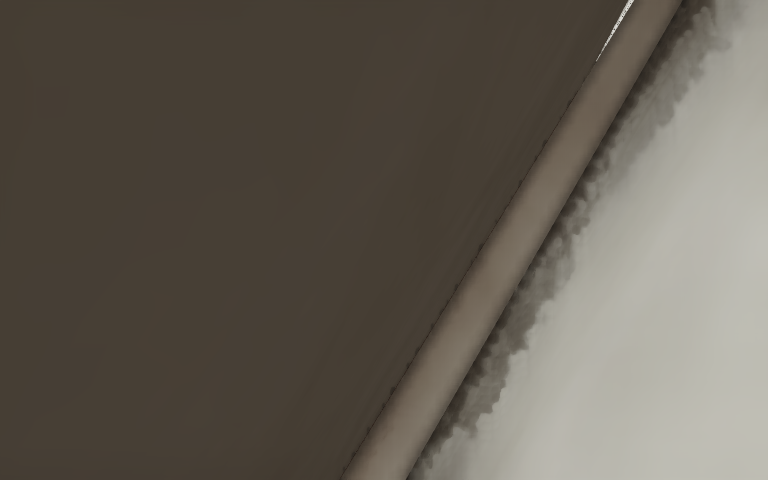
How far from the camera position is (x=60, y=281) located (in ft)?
0.417

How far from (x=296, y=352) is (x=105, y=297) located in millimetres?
220

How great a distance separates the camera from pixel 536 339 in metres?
0.659

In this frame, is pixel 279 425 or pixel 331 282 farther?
pixel 279 425

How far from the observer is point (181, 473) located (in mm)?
280

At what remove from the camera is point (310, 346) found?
1.264ft

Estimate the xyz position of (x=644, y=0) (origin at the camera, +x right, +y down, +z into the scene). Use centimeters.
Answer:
(95.1, -87.4, 220.3)

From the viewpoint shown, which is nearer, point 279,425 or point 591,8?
point 279,425

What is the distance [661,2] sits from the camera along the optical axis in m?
2.200

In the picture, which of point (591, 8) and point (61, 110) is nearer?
point (61, 110)

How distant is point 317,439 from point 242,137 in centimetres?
58.2

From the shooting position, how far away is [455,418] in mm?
1150

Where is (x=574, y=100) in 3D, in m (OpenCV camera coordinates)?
(0.648, -0.474, 2.052)

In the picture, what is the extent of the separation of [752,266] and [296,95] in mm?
164

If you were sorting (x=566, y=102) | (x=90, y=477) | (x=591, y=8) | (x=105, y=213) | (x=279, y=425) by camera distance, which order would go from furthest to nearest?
1. (x=566, y=102)
2. (x=591, y=8)
3. (x=279, y=425)
4. (x=90, y=477)
5. (x=105, y=213)

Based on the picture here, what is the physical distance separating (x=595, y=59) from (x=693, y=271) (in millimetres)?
1872

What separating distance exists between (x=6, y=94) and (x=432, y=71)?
23.0 centimetres

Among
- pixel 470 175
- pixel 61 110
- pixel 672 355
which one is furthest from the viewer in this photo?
pixel 470 175

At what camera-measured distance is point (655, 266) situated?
33.8 cm

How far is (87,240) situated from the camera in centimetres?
12.8

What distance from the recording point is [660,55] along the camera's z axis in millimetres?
1516

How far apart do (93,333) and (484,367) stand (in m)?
1.094

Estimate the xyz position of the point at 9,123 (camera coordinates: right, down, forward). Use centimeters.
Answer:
(-5.9, -1.8, 9.5)
